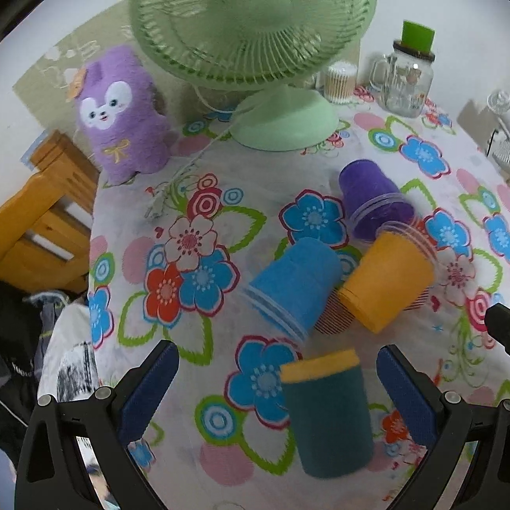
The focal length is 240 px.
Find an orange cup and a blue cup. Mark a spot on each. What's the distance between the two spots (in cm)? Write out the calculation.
Orange cup: at (396, 268), depth ≈ 17.9 cm
Blue cup: at (290, 293), depth ≈ 17.9 cm
Difference across the image ≈ 9.0 cm
Depth difference = 17.9 - 17.9 = 0.0 cm
Straight-line distance = sqrt(difference across the image^2 + depth difference^2) = sqrt(9.0^2 + 0.0^2) = 9.0 cm
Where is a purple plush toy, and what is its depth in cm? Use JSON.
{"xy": [124, 128], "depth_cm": 24.6}
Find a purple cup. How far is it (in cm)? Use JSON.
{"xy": [372, 201], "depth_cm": 19.5}
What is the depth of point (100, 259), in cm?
28.9
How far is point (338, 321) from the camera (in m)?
0.233
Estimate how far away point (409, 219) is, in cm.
21.5
